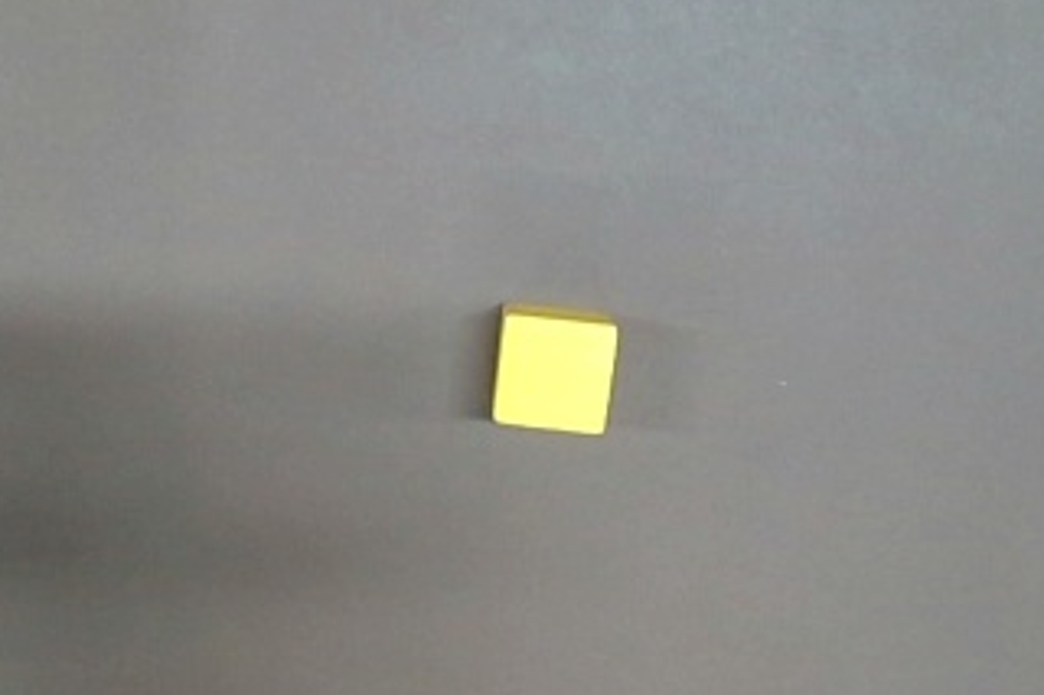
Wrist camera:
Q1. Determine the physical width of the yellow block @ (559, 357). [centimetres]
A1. 4.8 cm

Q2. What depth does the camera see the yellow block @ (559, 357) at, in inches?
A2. 21.6 in

